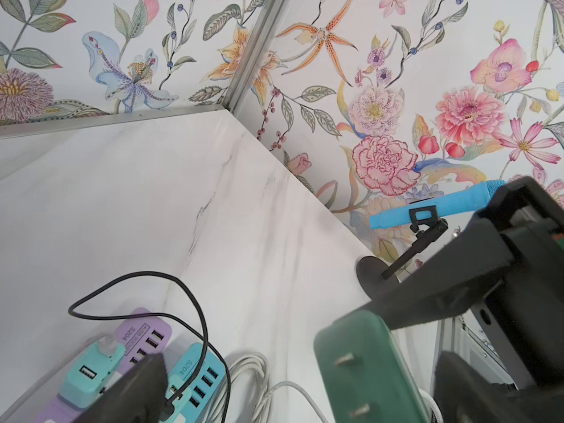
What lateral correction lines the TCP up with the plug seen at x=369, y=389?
Right by 2.0 cm.
